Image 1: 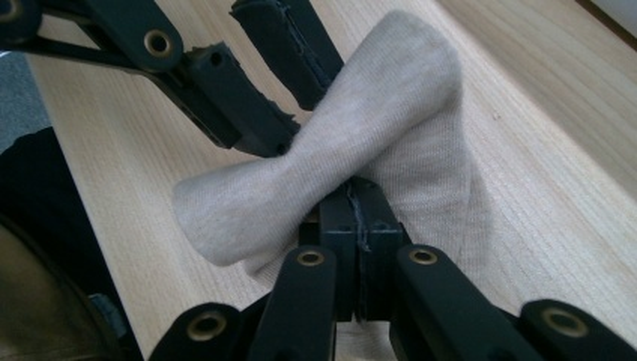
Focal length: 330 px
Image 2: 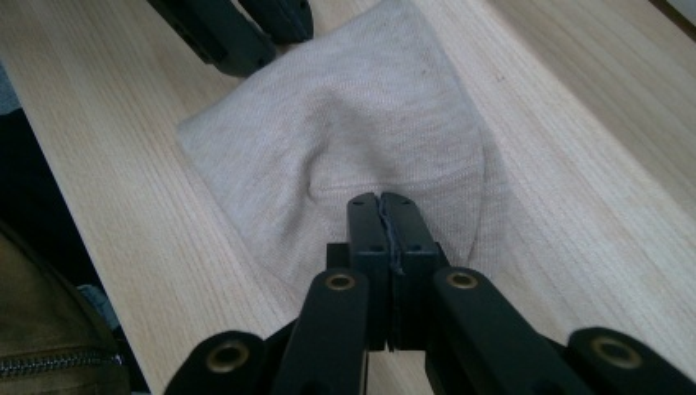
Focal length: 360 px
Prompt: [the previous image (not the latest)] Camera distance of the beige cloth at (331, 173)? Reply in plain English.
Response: It's roughly 7.9 centimetres from the lens.

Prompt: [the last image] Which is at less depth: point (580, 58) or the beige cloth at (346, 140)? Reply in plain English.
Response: Looks like the beige cloth at (346, 140).

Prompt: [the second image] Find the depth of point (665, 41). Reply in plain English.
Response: The camera is 12.5 centimetres from point (665, 41).

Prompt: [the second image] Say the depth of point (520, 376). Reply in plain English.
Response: About 4.4 centimetres.

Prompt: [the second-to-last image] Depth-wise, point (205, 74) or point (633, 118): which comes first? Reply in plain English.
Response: Point (205, 74) is closest.

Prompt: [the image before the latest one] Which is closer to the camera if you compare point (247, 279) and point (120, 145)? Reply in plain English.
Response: That would be point (247, 279).

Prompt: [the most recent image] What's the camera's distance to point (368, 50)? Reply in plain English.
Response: I'd estimate 10.4 centimetres.

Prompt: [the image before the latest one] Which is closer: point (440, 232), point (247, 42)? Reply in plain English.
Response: It looks like point (440, 232) is nearer.

